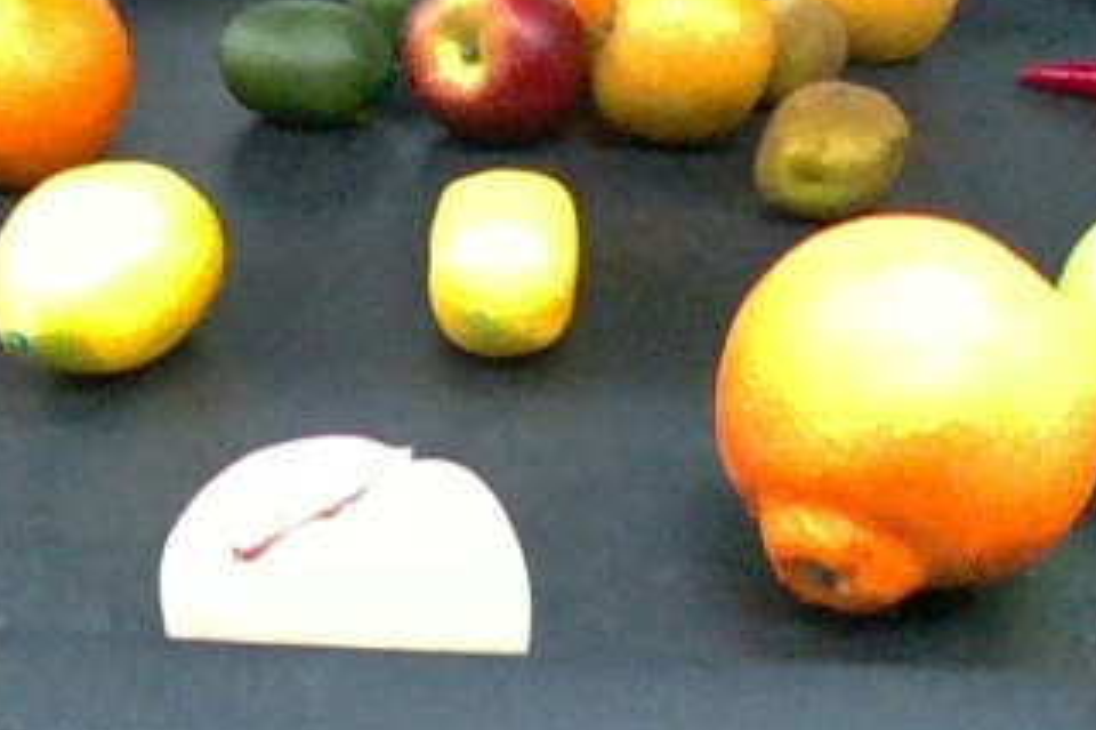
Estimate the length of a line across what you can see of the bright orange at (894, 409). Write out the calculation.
Real size ≈ 9.3 cm
Edges: (724, 466), (1094, 343)
Size in pixels = sqrt((1094 - 724)^2 + (466 - 343)^2) = 390 px
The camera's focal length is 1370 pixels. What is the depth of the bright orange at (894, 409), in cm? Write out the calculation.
Depth = focal length * real size / size in pixels = 1370 * 9.3 / 390 = 32.7 cm
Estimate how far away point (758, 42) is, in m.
0.61
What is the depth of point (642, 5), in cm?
60.6
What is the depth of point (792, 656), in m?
0.33
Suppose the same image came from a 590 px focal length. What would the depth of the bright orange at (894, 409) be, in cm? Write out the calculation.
Depth = focal length * real size / size in pixels = 590 * 9.3 / 390 = 14.1 cm
